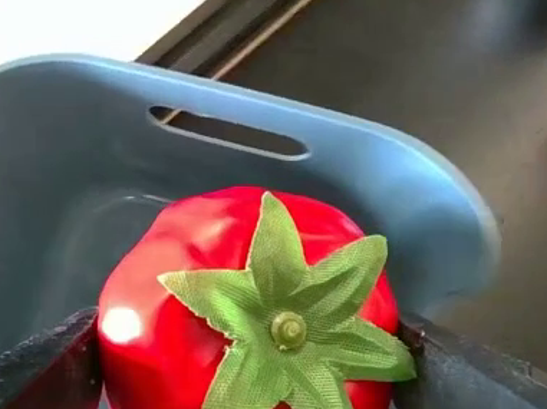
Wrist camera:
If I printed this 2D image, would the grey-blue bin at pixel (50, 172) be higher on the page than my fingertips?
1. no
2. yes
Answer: 2
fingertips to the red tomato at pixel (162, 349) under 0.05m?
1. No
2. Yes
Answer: 2
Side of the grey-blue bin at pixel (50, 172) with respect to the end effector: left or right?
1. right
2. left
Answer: 2
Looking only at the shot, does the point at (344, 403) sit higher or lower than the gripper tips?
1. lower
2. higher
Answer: 1
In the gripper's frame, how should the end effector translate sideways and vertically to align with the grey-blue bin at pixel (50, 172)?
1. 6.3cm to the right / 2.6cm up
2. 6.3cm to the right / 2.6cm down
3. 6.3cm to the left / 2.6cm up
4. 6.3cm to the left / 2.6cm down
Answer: 3
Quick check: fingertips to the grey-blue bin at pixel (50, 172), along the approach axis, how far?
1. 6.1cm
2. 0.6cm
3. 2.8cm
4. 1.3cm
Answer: 1
